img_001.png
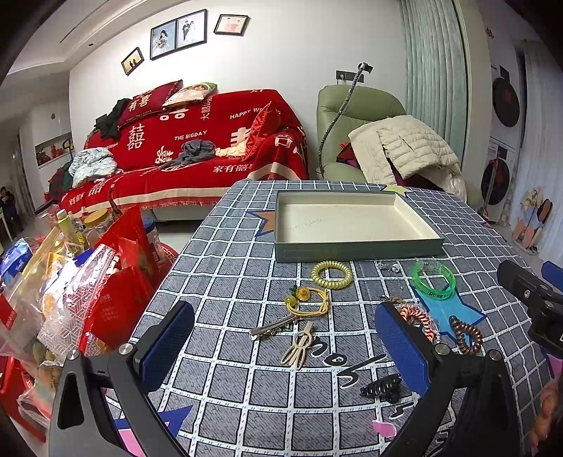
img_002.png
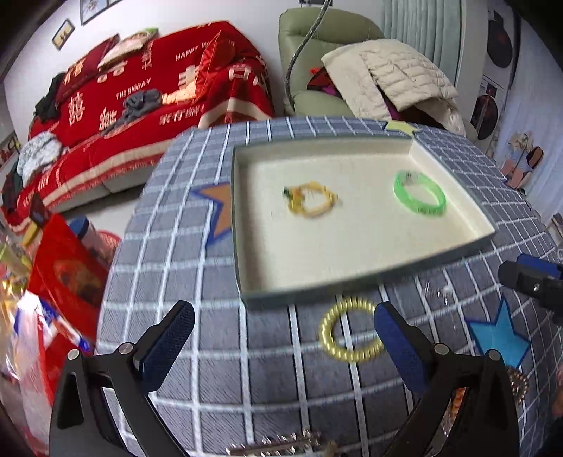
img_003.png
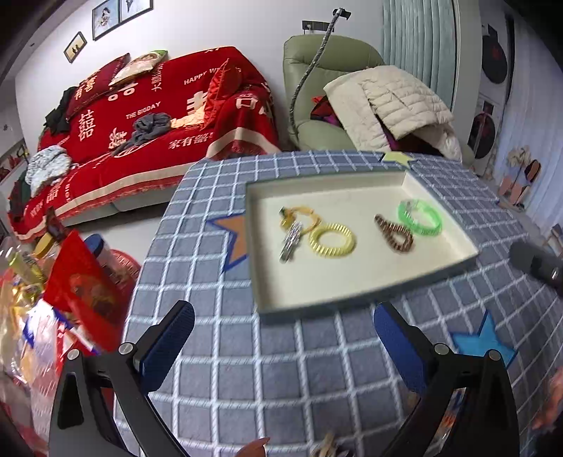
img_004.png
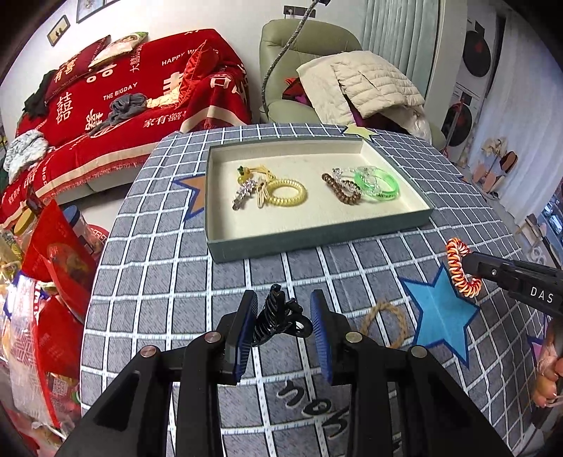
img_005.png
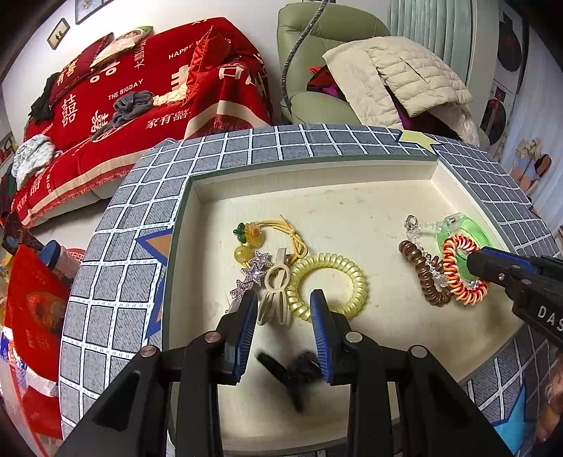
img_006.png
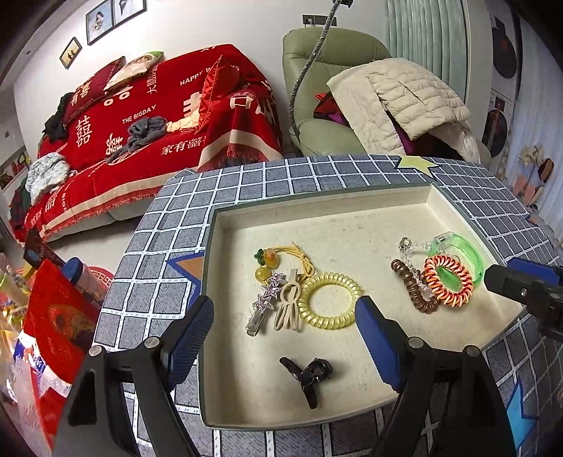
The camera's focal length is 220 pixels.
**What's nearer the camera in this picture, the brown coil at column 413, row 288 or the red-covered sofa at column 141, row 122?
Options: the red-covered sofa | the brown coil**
the brown coil

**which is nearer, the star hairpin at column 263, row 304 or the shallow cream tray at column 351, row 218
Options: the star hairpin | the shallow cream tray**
the star hairpin

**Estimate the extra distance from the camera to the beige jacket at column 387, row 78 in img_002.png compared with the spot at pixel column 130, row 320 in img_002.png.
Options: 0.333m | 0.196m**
0.333m

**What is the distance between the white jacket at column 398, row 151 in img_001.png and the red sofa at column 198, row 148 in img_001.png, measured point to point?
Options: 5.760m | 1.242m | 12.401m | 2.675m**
1.242m

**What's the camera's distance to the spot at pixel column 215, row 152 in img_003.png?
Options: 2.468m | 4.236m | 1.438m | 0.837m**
0.837m

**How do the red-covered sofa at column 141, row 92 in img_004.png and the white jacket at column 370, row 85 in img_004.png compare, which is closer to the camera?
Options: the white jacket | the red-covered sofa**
the white jacket

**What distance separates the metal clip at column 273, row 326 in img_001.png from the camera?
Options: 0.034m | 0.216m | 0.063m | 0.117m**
0.216m

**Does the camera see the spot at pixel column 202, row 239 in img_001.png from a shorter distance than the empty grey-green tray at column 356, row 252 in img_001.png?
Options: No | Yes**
No

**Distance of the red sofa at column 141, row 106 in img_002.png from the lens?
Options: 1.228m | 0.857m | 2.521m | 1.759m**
0.857m

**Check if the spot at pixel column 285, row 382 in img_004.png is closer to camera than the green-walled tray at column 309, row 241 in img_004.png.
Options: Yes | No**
Yes

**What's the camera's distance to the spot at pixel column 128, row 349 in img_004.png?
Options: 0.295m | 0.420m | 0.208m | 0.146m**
0.146m

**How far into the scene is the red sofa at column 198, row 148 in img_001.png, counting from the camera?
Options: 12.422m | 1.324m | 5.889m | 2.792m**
1.324m

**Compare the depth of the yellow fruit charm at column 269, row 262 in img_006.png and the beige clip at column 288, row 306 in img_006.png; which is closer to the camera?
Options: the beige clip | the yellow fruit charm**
the beige clip

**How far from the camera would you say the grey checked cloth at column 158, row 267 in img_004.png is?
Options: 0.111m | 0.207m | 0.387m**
0.207m

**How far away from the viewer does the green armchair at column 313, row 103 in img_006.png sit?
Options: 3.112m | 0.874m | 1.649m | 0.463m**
0.874m

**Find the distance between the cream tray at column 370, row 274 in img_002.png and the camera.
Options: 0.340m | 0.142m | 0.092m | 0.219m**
0.142m

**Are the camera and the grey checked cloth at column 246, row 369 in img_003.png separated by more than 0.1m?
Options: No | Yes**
Yes

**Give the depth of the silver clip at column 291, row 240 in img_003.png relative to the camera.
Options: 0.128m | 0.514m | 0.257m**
0.257m

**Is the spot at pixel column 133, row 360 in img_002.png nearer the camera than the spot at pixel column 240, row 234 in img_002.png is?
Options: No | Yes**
Yes

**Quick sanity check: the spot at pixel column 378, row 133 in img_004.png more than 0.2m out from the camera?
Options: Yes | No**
Yes

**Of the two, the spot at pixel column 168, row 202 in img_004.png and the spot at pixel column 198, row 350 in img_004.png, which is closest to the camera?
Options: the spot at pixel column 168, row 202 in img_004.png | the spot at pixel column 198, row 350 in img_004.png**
the spot at pixel column 198, row 350 in img_004.png

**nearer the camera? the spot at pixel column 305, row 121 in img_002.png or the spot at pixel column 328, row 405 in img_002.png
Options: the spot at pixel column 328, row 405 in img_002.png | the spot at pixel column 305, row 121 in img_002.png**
the spot at pixel column 328, row 405 in img_002.png

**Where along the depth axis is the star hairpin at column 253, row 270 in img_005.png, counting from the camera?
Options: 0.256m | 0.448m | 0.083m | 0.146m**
0.146m

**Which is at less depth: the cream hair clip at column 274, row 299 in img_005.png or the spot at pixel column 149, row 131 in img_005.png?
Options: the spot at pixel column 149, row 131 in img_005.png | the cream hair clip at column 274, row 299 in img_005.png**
the cream hair clip at column 274, row 299 in img_005.png

